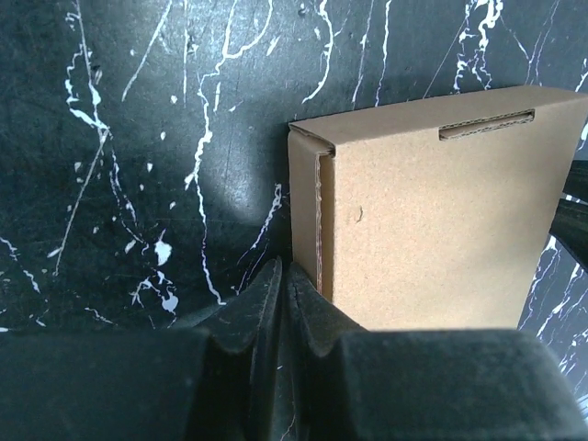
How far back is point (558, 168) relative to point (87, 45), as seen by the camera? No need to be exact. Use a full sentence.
Relative to point (87, 45), point (558, 168) is further back by 7 centimeters.

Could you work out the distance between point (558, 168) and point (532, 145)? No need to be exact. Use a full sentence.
The 3D distance between point (558, 168) and point (532, 145) comes to 3 centimeters.

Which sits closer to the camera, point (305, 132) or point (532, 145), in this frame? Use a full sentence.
In this photo, of point (305, 132) and point (532, 145), the one closer to the camera is point (305, 132).

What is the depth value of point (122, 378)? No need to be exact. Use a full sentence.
The distance from the camera to point (122, 378) is 3 centimeters.

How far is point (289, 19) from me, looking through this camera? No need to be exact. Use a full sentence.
The estimated depth of point (289, 19) from the camera is 11 centimeters.

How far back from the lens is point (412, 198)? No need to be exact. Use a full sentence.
The depth of point (412, 198) is 12 centimeters.

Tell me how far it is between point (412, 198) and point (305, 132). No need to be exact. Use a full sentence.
The direct distance between point (412, 198) and point (305, 132) works out to 4 centimeters.

